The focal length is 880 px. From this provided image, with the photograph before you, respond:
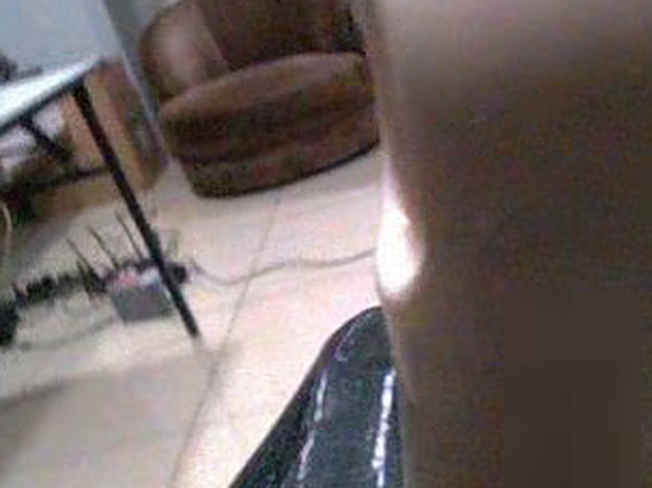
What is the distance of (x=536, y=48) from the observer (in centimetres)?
5.4

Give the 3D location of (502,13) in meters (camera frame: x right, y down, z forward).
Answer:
(0.011, -0.015, 0.055)

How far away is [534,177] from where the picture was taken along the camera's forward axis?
0.06m

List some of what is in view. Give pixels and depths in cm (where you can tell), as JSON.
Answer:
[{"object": "pale broom handle", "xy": [631, 151], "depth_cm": 5.4}, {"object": "armchair", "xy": [250, 78]}]

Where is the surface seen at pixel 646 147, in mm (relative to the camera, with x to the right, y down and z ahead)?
(20, -6, 54)

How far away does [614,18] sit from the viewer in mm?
52

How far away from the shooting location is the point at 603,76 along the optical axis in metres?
0.05

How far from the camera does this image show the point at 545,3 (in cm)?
5.4

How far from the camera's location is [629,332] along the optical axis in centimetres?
5.9

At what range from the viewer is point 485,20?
5.6 cm

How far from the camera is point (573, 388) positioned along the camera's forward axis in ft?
0.20
